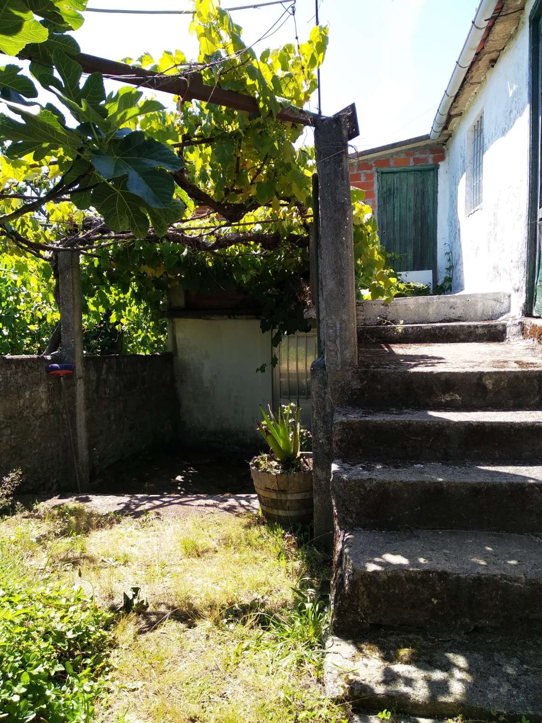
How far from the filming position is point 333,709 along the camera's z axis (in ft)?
6.12

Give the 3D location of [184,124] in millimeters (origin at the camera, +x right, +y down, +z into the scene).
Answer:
(-638, -1742, 3836)

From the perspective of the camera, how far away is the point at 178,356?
8.80 meters

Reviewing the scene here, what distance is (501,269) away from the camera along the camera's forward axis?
5152 mm

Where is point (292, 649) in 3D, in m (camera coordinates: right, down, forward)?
(0.10, 1.27, 2.30)

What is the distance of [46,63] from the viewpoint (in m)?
1.73

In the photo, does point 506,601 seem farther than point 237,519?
No

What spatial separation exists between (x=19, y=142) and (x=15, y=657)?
1.90 m

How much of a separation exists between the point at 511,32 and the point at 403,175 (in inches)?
136

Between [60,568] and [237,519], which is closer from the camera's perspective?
[60,568]

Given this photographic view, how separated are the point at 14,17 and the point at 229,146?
2348 mm

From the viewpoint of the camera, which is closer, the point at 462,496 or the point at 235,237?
the point at 462,496

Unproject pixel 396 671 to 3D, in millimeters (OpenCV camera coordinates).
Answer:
(472, 1162, 1957)

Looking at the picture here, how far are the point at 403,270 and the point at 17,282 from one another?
5.50 metres

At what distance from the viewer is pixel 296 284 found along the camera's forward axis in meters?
7.34

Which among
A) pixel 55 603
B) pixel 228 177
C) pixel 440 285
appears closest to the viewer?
pixel 55 603

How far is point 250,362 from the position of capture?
27.4 ft

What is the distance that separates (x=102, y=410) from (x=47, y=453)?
125 cm

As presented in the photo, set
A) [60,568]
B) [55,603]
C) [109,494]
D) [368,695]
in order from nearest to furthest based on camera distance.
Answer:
[368,695] < [55,603] < [60,568] < [109,494]

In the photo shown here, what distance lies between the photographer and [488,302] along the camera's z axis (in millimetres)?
4949

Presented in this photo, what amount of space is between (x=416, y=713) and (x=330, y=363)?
194 centimetres

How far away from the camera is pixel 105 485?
248 inches

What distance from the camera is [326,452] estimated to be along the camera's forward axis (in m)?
3.38
